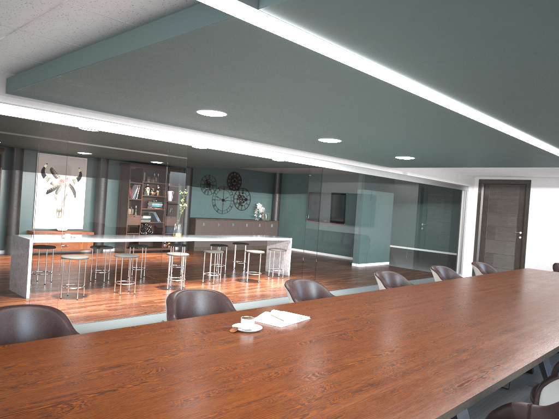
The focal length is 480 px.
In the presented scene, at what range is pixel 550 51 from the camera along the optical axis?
2.02 meters

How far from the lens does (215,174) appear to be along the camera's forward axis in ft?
42.2

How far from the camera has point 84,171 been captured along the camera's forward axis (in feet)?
14.4

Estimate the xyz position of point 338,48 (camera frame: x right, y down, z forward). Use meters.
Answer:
(0.26, -0.71, 2.15)

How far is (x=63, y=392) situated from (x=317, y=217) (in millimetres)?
5530

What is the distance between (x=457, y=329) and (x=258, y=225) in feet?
36.2

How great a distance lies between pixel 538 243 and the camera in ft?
31.3

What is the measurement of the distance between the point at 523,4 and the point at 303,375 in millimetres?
1475

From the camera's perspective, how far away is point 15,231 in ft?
13.1

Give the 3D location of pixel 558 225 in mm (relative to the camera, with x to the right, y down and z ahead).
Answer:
(5361, 309, 9294)

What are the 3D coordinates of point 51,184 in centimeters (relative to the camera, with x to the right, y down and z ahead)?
(-198, -22, 419)

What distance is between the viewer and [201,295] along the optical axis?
9.71ft

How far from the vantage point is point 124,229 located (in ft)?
15.5

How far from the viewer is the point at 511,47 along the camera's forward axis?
79.0 inches

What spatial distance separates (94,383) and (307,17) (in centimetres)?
149

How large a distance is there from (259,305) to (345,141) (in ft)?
7.67

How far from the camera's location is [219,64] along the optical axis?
8.37 ft

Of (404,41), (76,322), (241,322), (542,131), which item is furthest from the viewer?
(76,322)

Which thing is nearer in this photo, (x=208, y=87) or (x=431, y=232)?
(x=208, y=87)

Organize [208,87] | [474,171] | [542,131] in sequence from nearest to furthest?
[208,87] < [542,131] < [474,171]

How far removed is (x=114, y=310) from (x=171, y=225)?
102 centimetres

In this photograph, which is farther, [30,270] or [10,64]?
[30,270]

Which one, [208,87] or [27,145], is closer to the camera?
[208,87]
